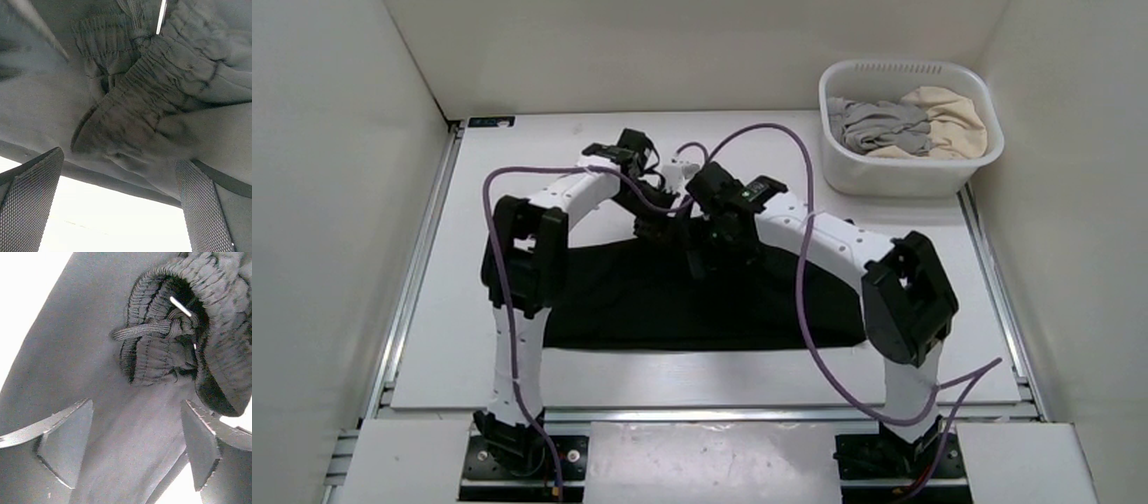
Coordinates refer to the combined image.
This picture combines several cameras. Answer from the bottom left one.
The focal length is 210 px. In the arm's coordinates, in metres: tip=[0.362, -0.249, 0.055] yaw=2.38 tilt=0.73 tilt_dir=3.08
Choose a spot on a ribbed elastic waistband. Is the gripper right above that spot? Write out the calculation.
Ribbed elastic waistband: at (215, 299)
Spot straight below the gripper: (112, 384)
Offset right in the image: about 0.052 m
Offset up in the image: about 0.069 m
Image right, in the arm's axes = (cos(yaw), sin(yaw)) = (cos(2.38), sin(2.38)) = (-0.724, 0.690)
Image up, in the arm's axes = (-sin(yaw), cos(yaw)) = (-0.690, -0.724)
Move = offset right * image right + offset up * image up = 0.052 * (-0.724, 0.690) + 0.069 * (-0.690, -0.724) = (-0.085, -0.014) m
Goal = tip + move = (0.362, -0.249) + (-0.085, -0.014) = (0.277, -0.263) m
Length of the move = sqrt((-0.085)^2 + (-0.014)^2) = 0.086 m
Lined up (within 0.02 m)? 0.086 >= 0.02, so no
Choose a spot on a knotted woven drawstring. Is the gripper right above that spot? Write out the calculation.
Knotted woven drawstring: at (147, 330)
Spot straight below the gripper: (112, 384)
Offset right in the image: about 0.026 m
Offset up in the image: about 0.045 m
Image right, in the arm's axes = (cos(yaw), sin(yaw)) = (cos(2.38), sin(2.38)) = (-0.724, 0.690)
Image up, in the arm's axes = (-sin(yaw), cos(yaw)) = (-0.690, -0.724)
Move = offset right * image right + offset up * image up = 0.026 * (-0.724, 0.690) + 0.045 * (-0.690, -0.724) = (-0.050, -0.015) m
Goal = tip + move = (0.362, -0.249) + (-0.050, -0.015) = (0.312, -0.264) m
Length of the move = sqrt((-0.050)^2 + (-0.015)^2) = 0.052 m
Lined up (within 0.02 m)? 0.052 >= 0.02, so no
